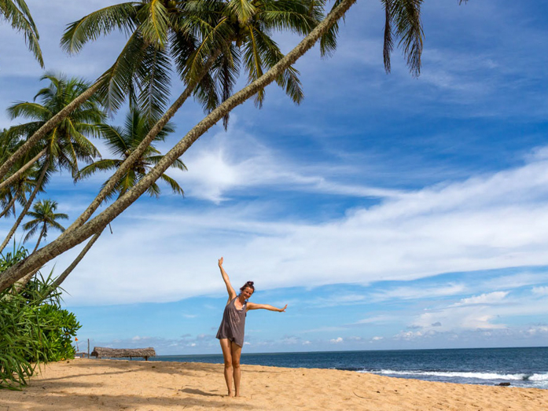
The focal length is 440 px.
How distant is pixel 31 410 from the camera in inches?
208

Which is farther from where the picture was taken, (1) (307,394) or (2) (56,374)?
(2) (56,374)

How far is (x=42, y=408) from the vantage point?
5.47 m

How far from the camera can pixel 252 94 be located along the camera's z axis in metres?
7.89

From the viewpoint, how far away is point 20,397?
5918 mm

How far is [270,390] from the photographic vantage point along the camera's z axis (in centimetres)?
767

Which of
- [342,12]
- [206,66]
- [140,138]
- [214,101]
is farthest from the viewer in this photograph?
[140,138]

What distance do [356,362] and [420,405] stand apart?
60.1 meters

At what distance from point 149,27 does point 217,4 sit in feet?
11.2

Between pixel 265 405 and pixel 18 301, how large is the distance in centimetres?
452

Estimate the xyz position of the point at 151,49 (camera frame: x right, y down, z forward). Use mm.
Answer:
(-3323, -4229, 11618)

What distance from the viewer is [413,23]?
10137 mm

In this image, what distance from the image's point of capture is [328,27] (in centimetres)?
861

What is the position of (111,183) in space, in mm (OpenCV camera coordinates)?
(-2920, -397, 7657)

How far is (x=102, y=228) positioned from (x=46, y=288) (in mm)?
3512

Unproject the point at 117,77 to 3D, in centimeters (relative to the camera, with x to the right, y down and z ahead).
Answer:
(-394, -322, 1075)

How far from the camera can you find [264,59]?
1234 cm

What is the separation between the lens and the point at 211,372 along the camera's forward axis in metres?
10.3

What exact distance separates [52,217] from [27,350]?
27941 millimetres

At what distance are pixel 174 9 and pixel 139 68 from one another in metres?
1.89

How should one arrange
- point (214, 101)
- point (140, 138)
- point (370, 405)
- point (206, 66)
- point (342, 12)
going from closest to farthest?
point (370, 405)
point (342, 12)
point (206, 66)
point (214, 101)
point (140, 138)

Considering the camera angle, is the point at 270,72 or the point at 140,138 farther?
the point at 140,138

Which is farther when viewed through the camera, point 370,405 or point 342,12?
point 342,12
